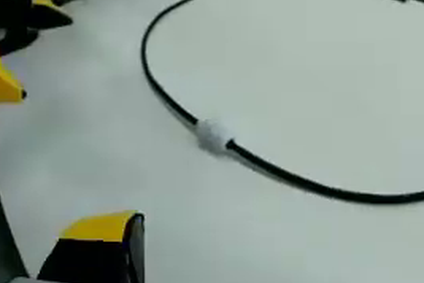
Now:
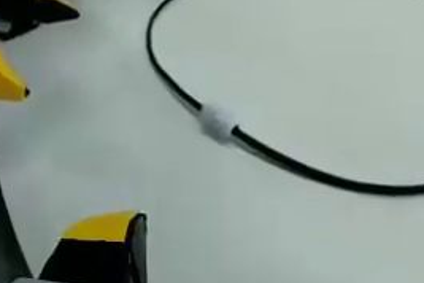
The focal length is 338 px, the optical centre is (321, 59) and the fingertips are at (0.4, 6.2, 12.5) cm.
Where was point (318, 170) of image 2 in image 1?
[314, 182]
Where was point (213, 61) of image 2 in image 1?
[208, 75]
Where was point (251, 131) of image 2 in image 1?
[246, 145]
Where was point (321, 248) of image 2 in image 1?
[317, 255]
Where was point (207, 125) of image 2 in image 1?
[202, 139]
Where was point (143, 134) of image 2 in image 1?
[140, 147]
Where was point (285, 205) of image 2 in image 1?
[281, 215]
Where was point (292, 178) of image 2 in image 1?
[289, 190]
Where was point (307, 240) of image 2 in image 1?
[303, 248]
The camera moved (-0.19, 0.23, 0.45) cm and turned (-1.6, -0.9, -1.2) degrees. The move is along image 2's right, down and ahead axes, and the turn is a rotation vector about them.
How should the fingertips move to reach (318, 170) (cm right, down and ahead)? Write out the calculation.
In image 1: (314, 182)
Lens distortion: small
With the camera's turn undone = (314, 182) rotated by (1.6, 0.9, 1.2) degrees = (317, 171)
Disparity in x = 317 − 318 = -1 px, too small to triangulate
Depth ≈ 22.5 cm
Right of the camera ≈ -0.2 cm
Down from the camera ≈ 7.7 cm
Offset = (right, down, depth) − fingertips = (-0.2, 7.7, 22.5) − (0.4, 6.2, 12.5) = (-0.6, 1.5, 10.0) cm
Between the fingers? no
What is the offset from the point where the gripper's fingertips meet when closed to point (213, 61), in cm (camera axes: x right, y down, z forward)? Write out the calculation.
In image 1: (208, 75)
Lens distortion: small
With the camera's turn undone = (208, 75) rotated by (1.6, 0.9, 1.2) degrees = (214, 63)
Disparity in y = 63 − 61 = 2 px, too small to triangulate
Depth ≈ 33.1 cm
Right of the camera ≈ -11.0 cm
Down from the camera ≈ 0.1 cm
Offset = (right, down, depth) − fingertips = (-11.0, 0.1, 33.1) − (0.4, 6.2, 12.5) = (-11.4, -6.1, 20.6) cm
Between the fingers? no
